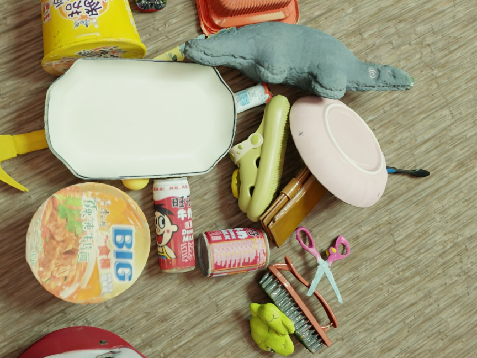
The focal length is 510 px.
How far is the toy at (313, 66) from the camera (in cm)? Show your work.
Edge pixels: (194, 38), (406, 89)
Real span across the line of sight ≈ 31.8 cm
Span in pixels = sqrt((406 - 194)^2 + (89 - 38)^2) = 218 px
Depth = focal length * real span / span in pixels = 510 * 31.8 / 218 = 74.4 cm
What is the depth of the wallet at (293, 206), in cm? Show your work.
Edge pixels: (317, 180), (268, 238)
Real span across the line of sight ≈ 11.4 cm
Span in pixels = sqrt((317 - 268)^2 + (238 - 180)^2) = 76 px
Depth = focal length * real span / span in pixels = 510 * 11.4 / 76 = 76.5 cm
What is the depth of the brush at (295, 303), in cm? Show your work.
Edge pixels: (272, 263), (329, 346)
Real span across the line of sight ≈ 15.3 cm
Span in pixels = sqrt((329 - 272)^2 + (346 - 263)^2) = 101 px
Depth = focal length * real span / span in pixels = 510 * 15.3 / 101 = 77.3 cm
